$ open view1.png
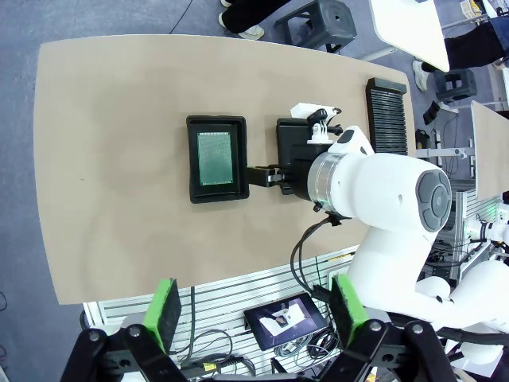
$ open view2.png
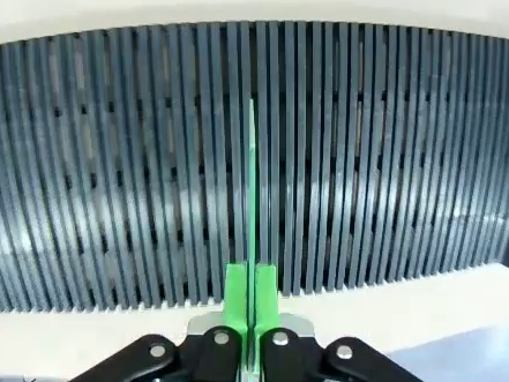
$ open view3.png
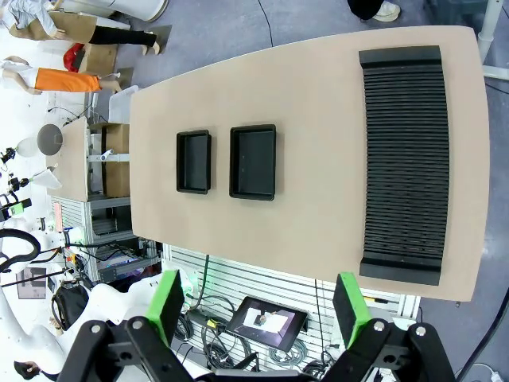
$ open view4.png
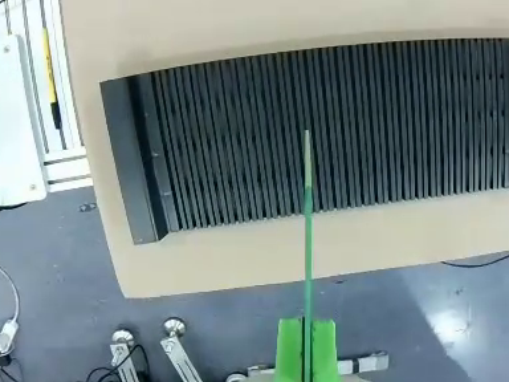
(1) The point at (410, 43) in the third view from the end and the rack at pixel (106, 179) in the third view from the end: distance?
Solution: Roughly 20.0 cm.
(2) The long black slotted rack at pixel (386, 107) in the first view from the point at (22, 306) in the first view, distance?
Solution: Looks like 194.7 cm.
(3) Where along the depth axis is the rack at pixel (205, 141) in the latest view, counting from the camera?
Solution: 50.0 cm.
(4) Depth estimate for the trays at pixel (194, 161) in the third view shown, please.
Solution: The camera is 88.2 cm from the trays at pixel (194, 161) in the third view shown.
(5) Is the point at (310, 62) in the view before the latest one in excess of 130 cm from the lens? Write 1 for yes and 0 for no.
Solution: 0
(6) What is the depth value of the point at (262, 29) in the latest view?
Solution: 48.7 cm or so.
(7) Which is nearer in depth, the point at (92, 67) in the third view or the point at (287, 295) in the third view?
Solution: Going with the point at (287, 295) in the third view.
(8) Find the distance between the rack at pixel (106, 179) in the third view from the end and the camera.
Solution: It's 23.0 cm away.
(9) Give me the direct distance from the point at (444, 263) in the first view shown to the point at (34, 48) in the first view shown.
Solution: Best guess: 281.4 cm.
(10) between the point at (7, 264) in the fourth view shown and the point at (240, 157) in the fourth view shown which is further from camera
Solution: The point at (7, 264) in the fourth view shown, I'd say.
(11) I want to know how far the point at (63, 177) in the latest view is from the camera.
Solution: 67.4 cm, roughly.
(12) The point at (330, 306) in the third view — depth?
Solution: I'd estimate 80.7 cm.
